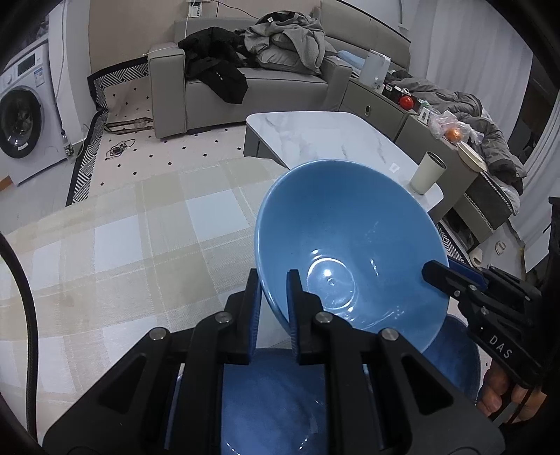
Prompt: What distance is the surface at (363, 178) from the camera at?
Response: The surface at (363, 178) sits about 22.5cm away.

Prompt: Distance of the surface at (437, 107) from the lens?
Response: Close to 138.2cm.

Prompt: Guess how far the surface at (180, 117) is from the lens.
Response: Close to 136.4cm.

Prompt: How far away does the surface at (357, 104) sit from the point where this was shot?
Response: Approximately 141.5cm.

Prompt: Let me know the depth of the surface at (120, 333).
Response: Somewhere near 21.3cm.

